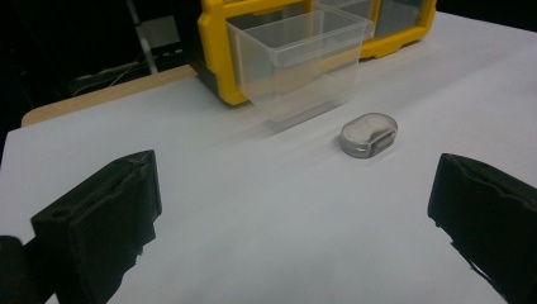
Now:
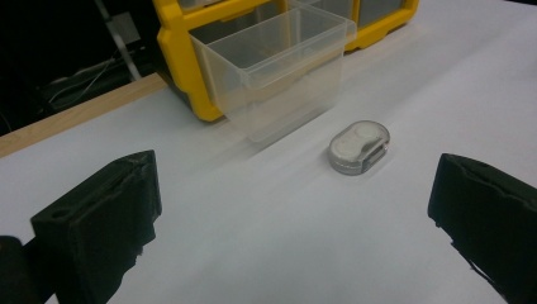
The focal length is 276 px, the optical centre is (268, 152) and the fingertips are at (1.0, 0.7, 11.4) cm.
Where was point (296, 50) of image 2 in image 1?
[320, 38]
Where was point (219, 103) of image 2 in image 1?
[244, 89]
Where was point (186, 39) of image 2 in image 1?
[223, 25]
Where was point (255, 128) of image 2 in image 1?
[275, 113]
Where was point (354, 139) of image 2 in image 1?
[364, 127]
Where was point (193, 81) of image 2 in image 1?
[223, 64]
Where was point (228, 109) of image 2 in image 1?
[252, 95]
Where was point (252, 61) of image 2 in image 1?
[281, 44]
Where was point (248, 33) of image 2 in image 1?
[276, 28]
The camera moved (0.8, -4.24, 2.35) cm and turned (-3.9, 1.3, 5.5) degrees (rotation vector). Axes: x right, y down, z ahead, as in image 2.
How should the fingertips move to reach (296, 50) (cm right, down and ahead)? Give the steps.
In image 1: (320, 38)
Lens distortion: small
Without the rotation = (320, 38) rotated by (3.9, -1.3, -5.5) degrees = (303, 11)
Shift in y = 11 - 50 = -39 px
Pixels from centre = 11 - 152 = -141 px
Depth = (focal length · move down - pixels from centre · move ahead) / shift = (276 · (-4.24) - (-141) · 2.35) / (-39) = (-1170.24 - (-331.35)) / (-39) = -838.89 / (-39) = 21.5 cm
Right of the camera = (x - centre x) · depth / focal length = (296 - 268) · 21.5 / 276 = 2.2 cm
Down from the camera = (y - centre y) · depth / focal length = (50 - 152) · 21.5 / 276 = -7.9 cm
From the fingertips = (right, down, depth) - fingertips = (2.2, -7.9, 21.5) - (1.0, 0.7, 11.4) = (1.2, -8.6, 10.1) cm
Is that point where the fingertips would close? no
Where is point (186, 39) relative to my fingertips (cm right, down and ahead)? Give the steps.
In image 1: (223, 25)
Lens distortion: small
Without the rotation = (223, 25) rotated by (3.9, -1.3, -5.5) degrees = (202, 6)
Shift in y = 6 - 39 = -33 px
Pixels from centre = 6 - 152 = -146 px
Depth = (focal length · move down - pixels from centre · move ahead) / shift = (276 · (-4.24) - (-146) · 2.35) / (-33) = (-1170.24 - (-343.1)) / (-33) = -827.14 / (-33) = 25.1 cm
Right of the camera = (x - centre x) · depth / focal length = (186 - 268) · 25.1 / 276 = -7.5 cm
Down from the camera = (y - centre y) · depth / focal length = (39 - 152) · 25.1 / 276 = -10.3 cm
From the fingertips = (right, down, depth) - fingertips = (-7.5, -10.3, 25.1) - (1.0, 0.7, 11.4) = (-8.5, -11.0, 13.7) cm
Is that point where the fingertips would close? no
